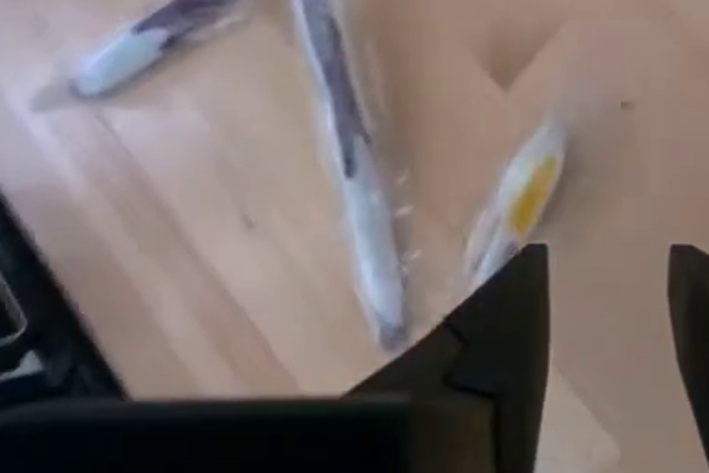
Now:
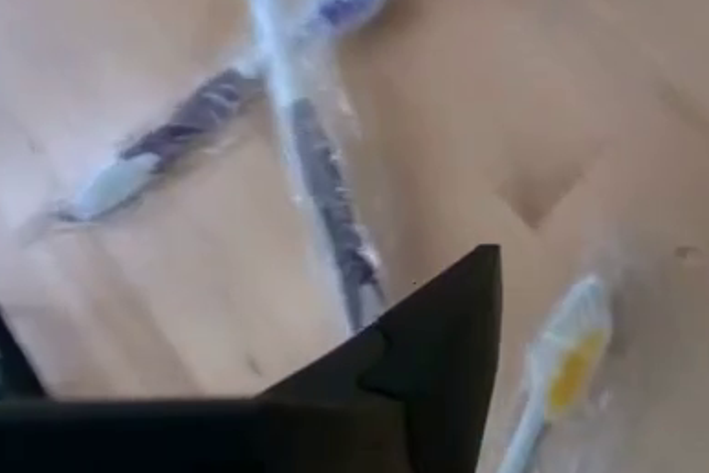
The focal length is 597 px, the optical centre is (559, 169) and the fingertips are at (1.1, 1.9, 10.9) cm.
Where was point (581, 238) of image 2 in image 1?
[544, 95]
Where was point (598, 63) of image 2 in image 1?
out of view
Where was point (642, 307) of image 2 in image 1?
[590, 148]
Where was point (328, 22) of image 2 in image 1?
out of view
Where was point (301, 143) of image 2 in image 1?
[309, 9]
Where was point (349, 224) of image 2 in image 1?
[346, 79]
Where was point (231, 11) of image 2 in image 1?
out of view
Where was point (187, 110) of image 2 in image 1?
out of view
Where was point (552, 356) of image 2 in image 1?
[514, 187]
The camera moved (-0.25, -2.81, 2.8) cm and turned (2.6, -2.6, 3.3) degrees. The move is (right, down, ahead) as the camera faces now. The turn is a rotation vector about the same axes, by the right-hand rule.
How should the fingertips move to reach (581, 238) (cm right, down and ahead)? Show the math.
Same point in image 1: (544, 95)
Lens distortion: small
Without the rotation = (544, 95) rotated by (-2.6, 2.6, -3.3) degrees = (568, 123)
Disparity in y = 123 - 238 = -115 px
Pixels from centre = 123 - 169 = -46 px
Depth = (focal length * move down - pixels from centre * move ahead) / disparity = (597 * (-2.81) - (-46) * 2.8) / (-115) = (-1677.57 - (-128.8)) / (-115) = -1548.77 / (-115) = 13.5 cm
Right of the camera = (x - centre x) * depth / focal length = (581 - 559) * 13.5 / 597 = 0.5 cm
Down from the camera = (y - centre y) * depth / focal length = (238 - 169) * 13.5 / 597 = 1.6 cm
From the fingertips = (right, down, depth) - fingertips = (0.5, 1.6, 13.5) - (1.1, 1.9, 10.9) = (-0.6, -0.3, 2.6) cm
If I closed now, would that point be between the fingertips? no
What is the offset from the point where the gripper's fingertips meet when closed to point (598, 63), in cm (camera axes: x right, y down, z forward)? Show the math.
Same point in image 1: out of view, so can't triangulate
Estimated depth: about 12.6 cm
Right of the camera = (x - centre x) * depth / focal length = (598 - 559) * 12.6 / 597 = 0.8 cm
Down from the camera = (y - centre y) * depth / focal length = (63 - 169) * 12.6 / 597 = -2.2 cm
From the fingertips = (right, down, depth) - fingertips = (0.8, -2.2, 12.6) - (1.1, 1.9, 10.9) = (-0.3, -4.1, 1.7) cm
If I closed now, would that point be between the fingertips? no
